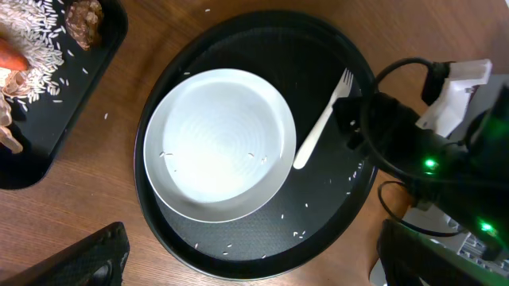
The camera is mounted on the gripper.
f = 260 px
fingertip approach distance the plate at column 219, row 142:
21.8 centimetres
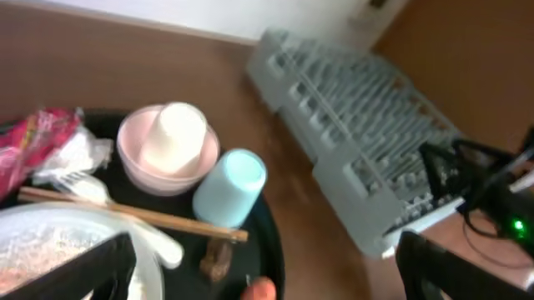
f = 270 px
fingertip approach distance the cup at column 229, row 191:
17.8 centimetres
